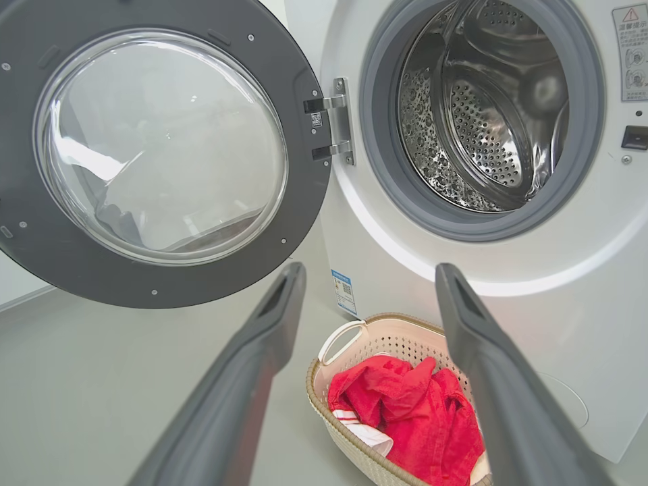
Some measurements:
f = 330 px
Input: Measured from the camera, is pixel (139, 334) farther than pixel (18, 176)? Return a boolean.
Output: true
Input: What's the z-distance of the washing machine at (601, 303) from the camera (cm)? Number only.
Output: 34.5
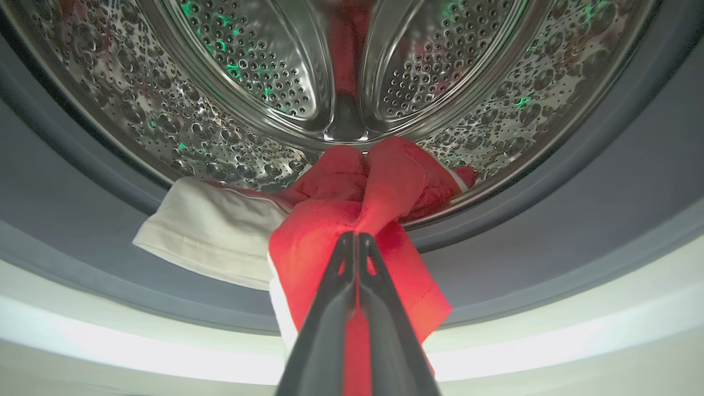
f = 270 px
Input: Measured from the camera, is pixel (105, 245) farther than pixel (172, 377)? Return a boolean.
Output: false
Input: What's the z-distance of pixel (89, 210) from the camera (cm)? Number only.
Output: 13.8
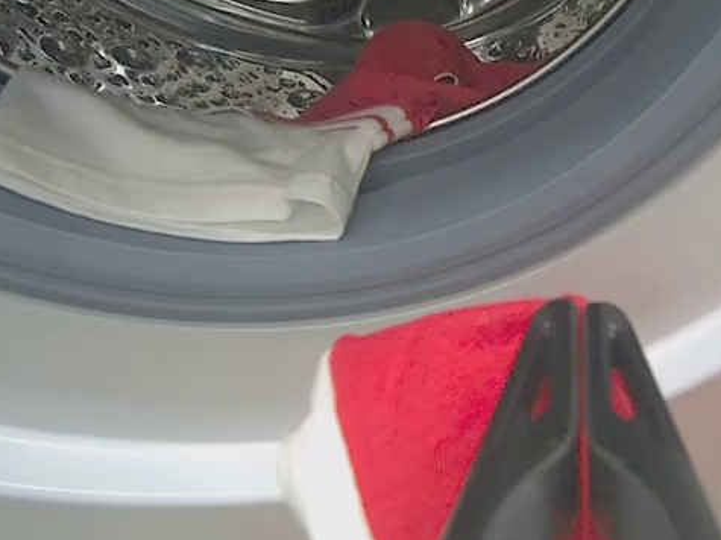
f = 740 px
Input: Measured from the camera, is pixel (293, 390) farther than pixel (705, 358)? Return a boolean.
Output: true
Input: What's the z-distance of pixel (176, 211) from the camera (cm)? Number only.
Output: 24.4
